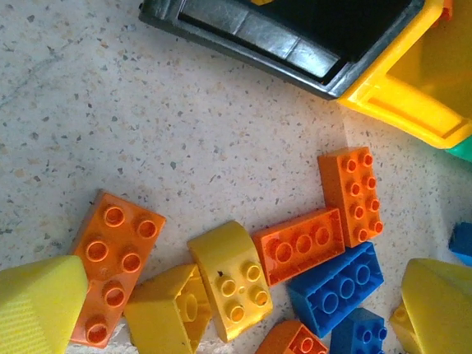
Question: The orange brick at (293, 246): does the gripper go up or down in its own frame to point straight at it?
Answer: down

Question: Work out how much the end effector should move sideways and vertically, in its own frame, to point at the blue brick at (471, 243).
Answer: 20.8 centimeters to the right / 12.9 centimeters down

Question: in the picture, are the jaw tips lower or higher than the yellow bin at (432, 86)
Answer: lower

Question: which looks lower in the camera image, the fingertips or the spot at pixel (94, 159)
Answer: the fingertips

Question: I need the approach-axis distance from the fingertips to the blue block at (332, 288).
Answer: 7.8 centimeters

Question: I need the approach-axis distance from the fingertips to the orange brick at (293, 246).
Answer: 8.7 centimeters

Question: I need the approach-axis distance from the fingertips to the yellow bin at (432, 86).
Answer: 20.3 centimeters

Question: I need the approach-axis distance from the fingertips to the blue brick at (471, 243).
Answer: 15.7 centimeters

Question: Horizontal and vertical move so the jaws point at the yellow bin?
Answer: 16.0 centimeters to the right / 0.3 centimeters up

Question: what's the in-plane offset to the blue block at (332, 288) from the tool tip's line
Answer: 5.8 centimeters to the right / 9.6 centimeters down

